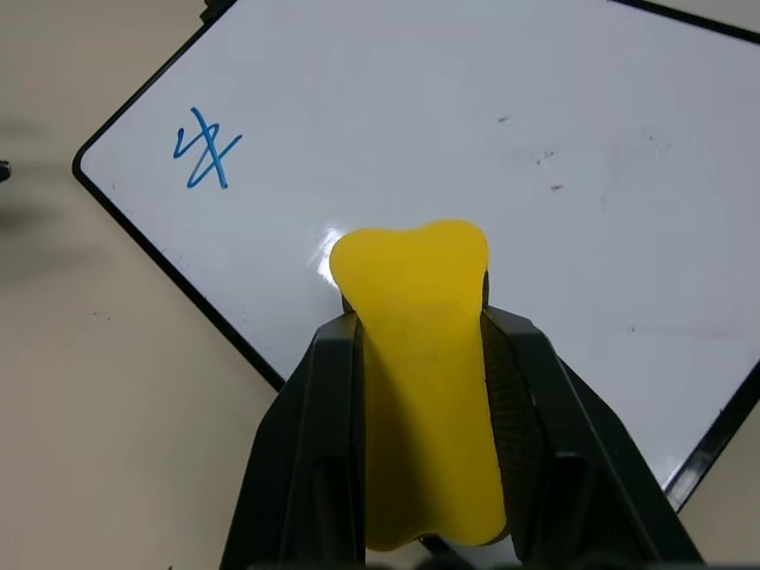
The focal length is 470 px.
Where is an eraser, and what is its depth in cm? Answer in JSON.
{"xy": [422, 380], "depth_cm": 9.1}
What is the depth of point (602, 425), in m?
0.065
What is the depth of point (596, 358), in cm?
14.1
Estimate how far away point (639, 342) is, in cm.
14.0
